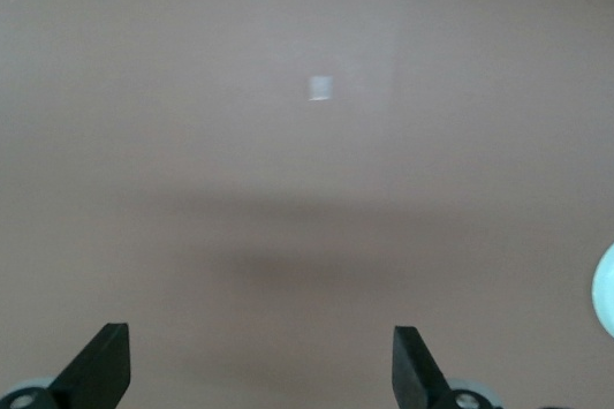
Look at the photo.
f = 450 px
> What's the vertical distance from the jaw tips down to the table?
0.427m
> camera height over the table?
0.581m
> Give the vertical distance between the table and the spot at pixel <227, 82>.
0.000m
